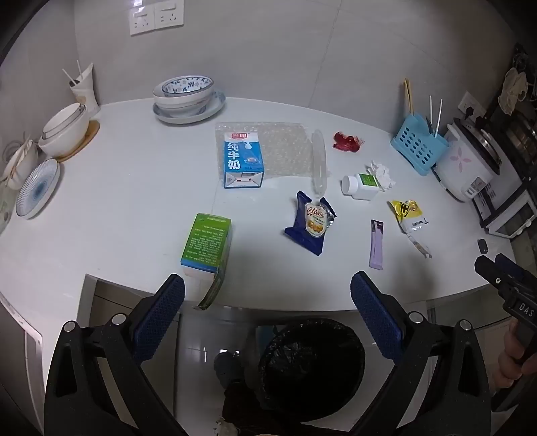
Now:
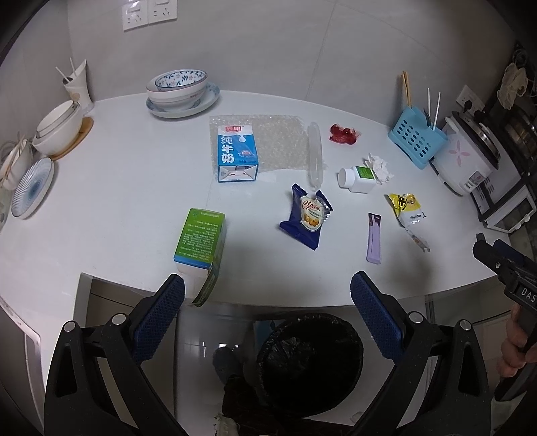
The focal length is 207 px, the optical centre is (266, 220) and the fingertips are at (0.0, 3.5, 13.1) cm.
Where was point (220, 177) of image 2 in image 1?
[226, 183]
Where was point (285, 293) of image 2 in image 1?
[288, 297]
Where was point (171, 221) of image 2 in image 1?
[176, 224]
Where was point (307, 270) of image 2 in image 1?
[311, 274]
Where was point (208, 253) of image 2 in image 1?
[215, 257]
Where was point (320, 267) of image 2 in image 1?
[323, 271]
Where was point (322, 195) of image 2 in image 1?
[326, 201]
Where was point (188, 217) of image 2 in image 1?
[195, 221]
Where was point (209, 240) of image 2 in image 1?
[216, 244]
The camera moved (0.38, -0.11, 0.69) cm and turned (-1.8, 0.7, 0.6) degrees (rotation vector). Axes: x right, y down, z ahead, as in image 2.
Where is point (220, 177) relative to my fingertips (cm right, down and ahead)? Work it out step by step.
Match in image 1: (226, 183)
Lens distortion: small
Corrected for the turn = (226, 183) rotated by (1.8, -0.7, -0.6) degrees = (223, 177)
Disparity in x = 223 - 220 = 3 px, too small to triangulate
Depth ≈ 33.0 cm
Right of the camera ≈ -7.6 cm
Down from the camera ≈ -7.1 cm
Offset = (right, down, depth) - fingertips = (-7.6, -7.1, 33.0) - (0.0, 3.5, 13.1) = (-7.6, -10.6, 19.9) cm
Between the fingers? no
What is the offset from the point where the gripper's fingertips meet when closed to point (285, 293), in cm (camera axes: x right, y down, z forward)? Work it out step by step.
Match in image 1: (288, 297)
Lens distortion: small
Corrected for the turn = (288, 297) rotated by (1.8, -0.7, -0.6) degrees = (286, 289)
Disparity in y = 289 - 293 = -4 px, too small to triangulate
Depth ≈ 27.1 cm
Right of the camera ≈ 2.5 cm
Down from the camera ≈ 10.1 cm
Offset = (right, down, depth) - fingertips = (2.5, 10.1, 27.1) - (0.0, 3.5, 13.1) = (2.5, 6.6, 14.0) cm
Between the fingers? no
